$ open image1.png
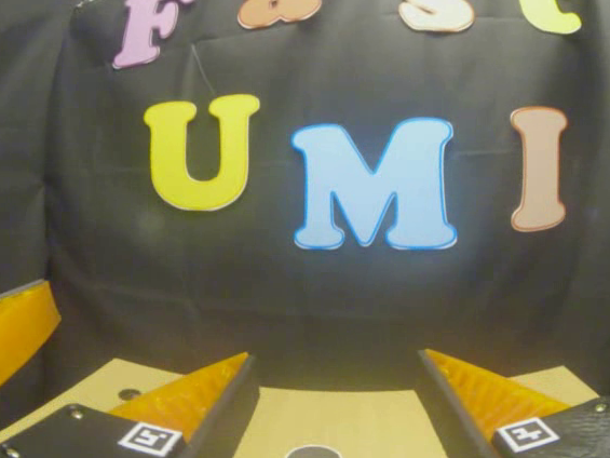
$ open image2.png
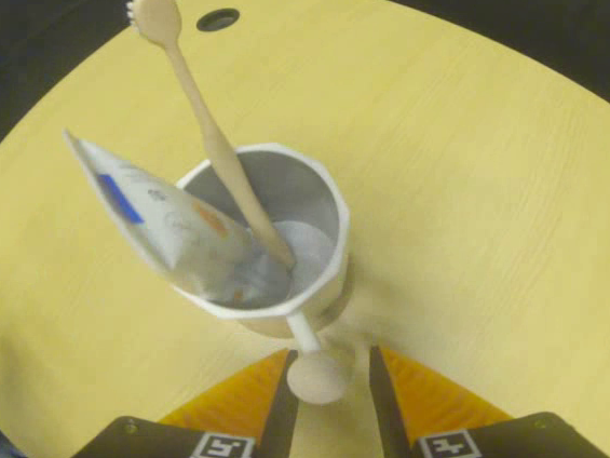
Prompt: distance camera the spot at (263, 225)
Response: ~7 inches

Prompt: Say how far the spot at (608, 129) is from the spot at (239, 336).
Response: ~17 inches

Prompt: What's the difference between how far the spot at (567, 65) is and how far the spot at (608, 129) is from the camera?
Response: ~3 inches

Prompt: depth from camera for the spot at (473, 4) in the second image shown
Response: ~14 inches

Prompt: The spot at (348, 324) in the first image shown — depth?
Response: ~31 inches

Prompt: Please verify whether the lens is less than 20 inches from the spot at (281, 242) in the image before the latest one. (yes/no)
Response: no

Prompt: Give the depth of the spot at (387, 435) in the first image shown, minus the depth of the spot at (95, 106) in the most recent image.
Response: 7 inches

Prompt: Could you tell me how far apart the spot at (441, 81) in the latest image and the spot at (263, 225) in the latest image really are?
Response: ~10 inches

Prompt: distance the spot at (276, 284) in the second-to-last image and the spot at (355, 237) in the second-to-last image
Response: ~9 inches

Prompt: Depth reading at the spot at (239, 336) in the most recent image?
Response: ~9 inches

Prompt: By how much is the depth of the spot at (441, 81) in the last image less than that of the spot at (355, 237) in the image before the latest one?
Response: 18 inches

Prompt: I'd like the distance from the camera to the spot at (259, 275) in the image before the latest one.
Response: ~32 inches

